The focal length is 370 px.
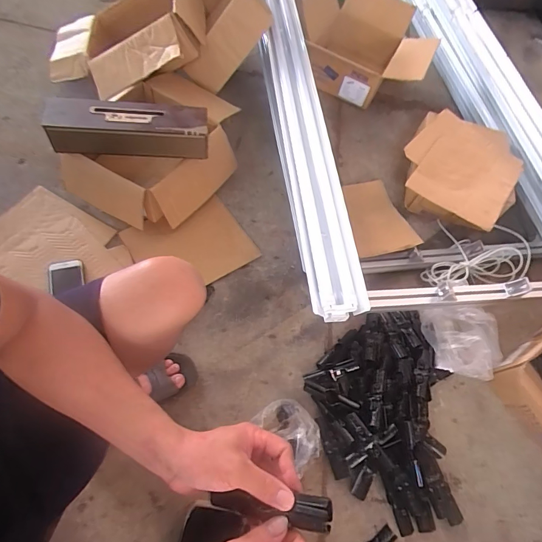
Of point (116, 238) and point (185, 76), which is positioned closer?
point (116, 238)

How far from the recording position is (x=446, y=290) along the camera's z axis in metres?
0.872

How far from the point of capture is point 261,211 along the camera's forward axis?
114.2 centimetres

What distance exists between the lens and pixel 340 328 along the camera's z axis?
38.03 inches

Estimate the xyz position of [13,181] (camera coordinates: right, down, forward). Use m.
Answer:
(-0.824, -0.285, 1.196)

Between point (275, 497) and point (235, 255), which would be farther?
point (235, 255)

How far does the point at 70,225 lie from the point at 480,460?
1.230 m

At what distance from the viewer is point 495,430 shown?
2.966 ft

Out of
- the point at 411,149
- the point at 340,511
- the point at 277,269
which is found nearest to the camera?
the point at 340,511

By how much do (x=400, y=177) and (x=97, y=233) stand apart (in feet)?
3.202

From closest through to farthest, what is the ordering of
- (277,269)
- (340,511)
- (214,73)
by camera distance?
(340,511) → (277,269) → (214,73)

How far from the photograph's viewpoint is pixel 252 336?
947mm

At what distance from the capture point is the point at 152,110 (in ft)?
3.365

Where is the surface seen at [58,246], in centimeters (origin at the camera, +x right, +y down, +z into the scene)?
(-59.5, -6.7, 104.6)

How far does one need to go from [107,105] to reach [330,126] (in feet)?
2.481

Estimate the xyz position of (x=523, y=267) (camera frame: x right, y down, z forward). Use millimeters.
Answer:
(758, -12, 1120)

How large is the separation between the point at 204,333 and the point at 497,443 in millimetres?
751

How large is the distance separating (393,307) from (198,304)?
523 millimetres

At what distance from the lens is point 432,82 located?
1525 mm

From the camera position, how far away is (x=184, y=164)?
1.041 metres

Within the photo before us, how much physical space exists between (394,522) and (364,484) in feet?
0.287

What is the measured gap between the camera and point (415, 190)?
1091mm

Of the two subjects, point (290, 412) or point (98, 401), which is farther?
point (290, 412)
